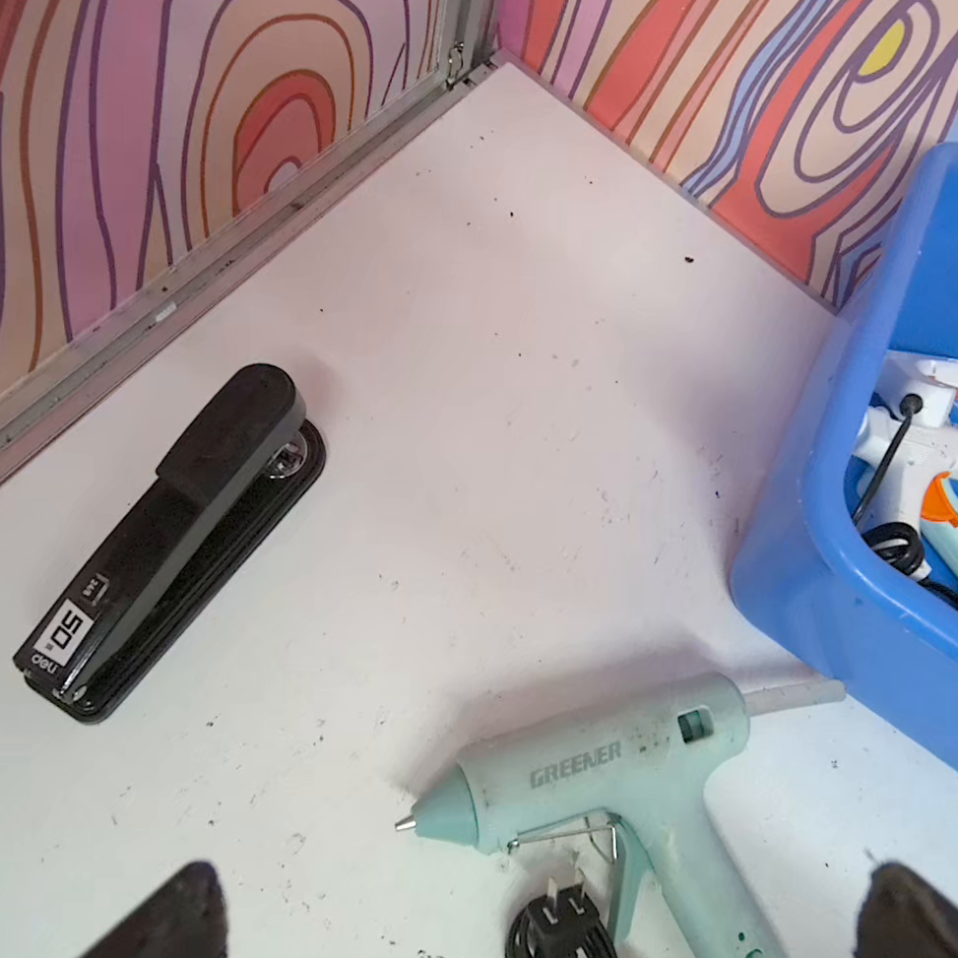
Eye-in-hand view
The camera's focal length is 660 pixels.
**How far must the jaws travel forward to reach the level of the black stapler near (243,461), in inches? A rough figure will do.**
Something like 7 in.

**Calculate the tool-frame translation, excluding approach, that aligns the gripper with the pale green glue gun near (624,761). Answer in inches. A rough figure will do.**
Move the gripper 1 in to the right and 5 in down.

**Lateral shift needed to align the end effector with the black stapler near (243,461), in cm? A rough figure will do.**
Something like 12 cm to the left.

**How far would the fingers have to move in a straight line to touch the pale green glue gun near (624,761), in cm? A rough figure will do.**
21 cm, roughly.

